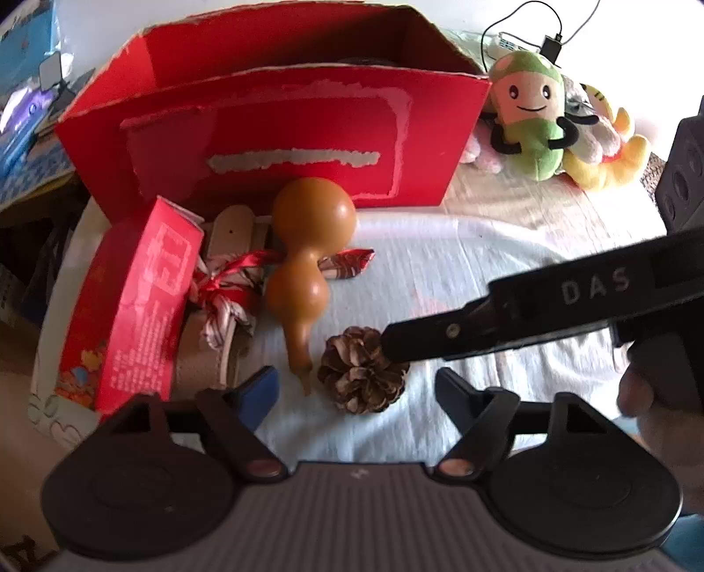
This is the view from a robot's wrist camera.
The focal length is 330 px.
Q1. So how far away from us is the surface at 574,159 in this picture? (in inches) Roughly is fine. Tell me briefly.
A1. From the viewpoint of this photo, the surface at 574,159 is 11 inches away.

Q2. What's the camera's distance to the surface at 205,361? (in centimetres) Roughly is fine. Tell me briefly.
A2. Measured from the camera, the surface at 205,361 is 16 centimetres away.

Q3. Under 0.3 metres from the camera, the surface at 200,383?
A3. yes

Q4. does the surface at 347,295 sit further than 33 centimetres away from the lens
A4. no

